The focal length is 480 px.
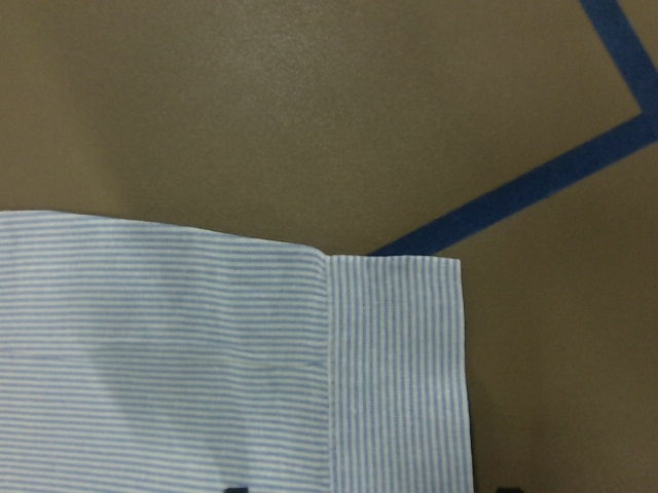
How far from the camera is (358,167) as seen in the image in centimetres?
16.2

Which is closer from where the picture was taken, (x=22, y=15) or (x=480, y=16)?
(x=480, y=16)

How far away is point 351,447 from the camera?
16.0 centimetres

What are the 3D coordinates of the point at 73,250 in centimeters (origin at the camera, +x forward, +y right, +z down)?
(17.5, -9.5, 0.2)

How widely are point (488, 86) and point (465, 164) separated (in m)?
0.03

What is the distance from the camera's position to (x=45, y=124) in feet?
0.58

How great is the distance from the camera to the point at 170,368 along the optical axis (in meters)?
0.17

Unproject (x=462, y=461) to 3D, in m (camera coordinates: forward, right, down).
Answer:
(0.152, 0.042, 0.069)

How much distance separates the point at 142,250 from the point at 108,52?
74mm

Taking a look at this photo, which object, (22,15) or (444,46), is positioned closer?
(444,46)

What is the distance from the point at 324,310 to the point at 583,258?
0.282ft

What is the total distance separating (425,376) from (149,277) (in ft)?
0.34

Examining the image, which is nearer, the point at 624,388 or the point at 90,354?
the point at 624,388

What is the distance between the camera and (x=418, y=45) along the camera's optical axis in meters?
0.16

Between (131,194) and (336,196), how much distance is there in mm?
75

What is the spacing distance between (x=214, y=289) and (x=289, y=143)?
5.8 centimetres

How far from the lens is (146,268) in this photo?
0.17m

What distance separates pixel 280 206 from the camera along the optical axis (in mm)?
165

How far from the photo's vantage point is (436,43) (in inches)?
6.25

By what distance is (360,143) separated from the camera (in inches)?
6.37

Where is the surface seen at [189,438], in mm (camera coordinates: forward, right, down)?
(168, -50, 69)
